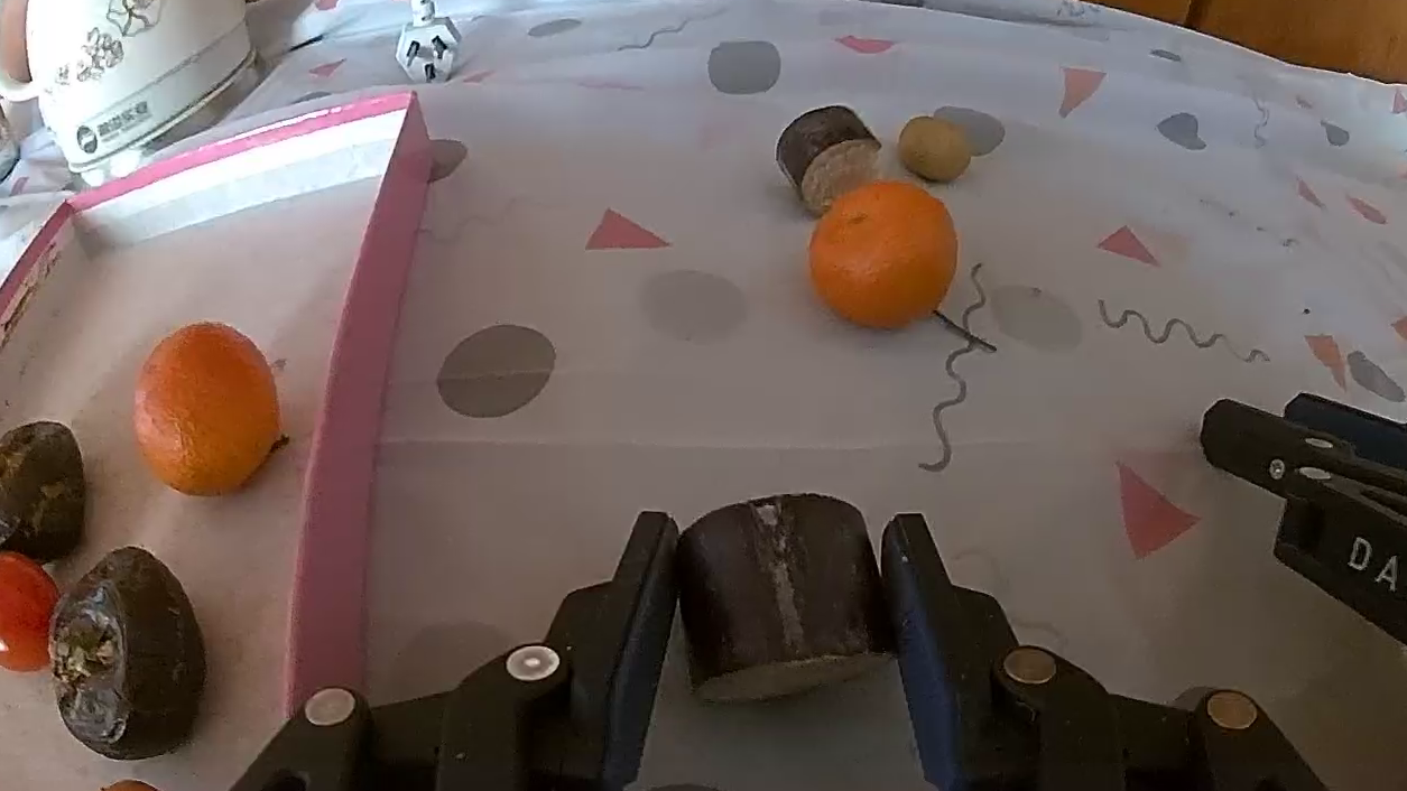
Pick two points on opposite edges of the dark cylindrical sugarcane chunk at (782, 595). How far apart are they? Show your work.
Physical size ≈ 3.2 cm
Edges: (680, 614), (880, 578)
Apparent size = √((880 - 680)² + (614 - 578)²) = 203 px
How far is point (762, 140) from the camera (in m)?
0.25
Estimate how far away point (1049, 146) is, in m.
0.28
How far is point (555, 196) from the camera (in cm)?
21.5
